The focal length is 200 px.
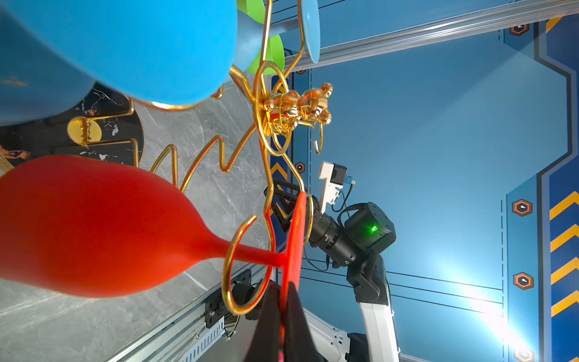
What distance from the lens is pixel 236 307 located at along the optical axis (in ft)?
0.34

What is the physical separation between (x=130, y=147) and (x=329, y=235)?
0.36m

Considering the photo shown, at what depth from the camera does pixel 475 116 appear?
0.65 metres

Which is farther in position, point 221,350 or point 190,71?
point 221,350

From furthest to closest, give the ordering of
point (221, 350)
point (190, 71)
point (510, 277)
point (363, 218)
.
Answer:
point (510, 277), point (221, 350), point (363, 218), point (190, 71)

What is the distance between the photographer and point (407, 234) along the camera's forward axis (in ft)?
2.34

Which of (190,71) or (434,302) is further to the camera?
(434,302)

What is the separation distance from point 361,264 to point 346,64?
0.71m

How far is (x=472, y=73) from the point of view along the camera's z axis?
0.66 meters

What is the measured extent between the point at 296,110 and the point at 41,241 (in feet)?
0.48

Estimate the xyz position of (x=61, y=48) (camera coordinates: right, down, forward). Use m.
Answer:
(-0.044, -0.024, 0.037)

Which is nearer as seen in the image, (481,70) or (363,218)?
(363,218)

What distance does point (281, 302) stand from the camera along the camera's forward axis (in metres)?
0.08

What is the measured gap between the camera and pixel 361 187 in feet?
2.52

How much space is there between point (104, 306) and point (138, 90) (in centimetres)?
39.7

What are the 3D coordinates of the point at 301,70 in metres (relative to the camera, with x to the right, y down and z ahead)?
(0.049, -0.440, 0.859)

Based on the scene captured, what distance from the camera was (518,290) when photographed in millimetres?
614

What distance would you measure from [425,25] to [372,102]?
26.1 centimetres

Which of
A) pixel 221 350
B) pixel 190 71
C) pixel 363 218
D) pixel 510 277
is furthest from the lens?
pixel 510 277

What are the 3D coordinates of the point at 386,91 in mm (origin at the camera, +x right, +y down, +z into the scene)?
(350, -302, 742)

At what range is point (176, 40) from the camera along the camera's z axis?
0.06 metres

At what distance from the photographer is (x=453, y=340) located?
66.5 centimetres

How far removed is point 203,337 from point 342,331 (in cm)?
34.4
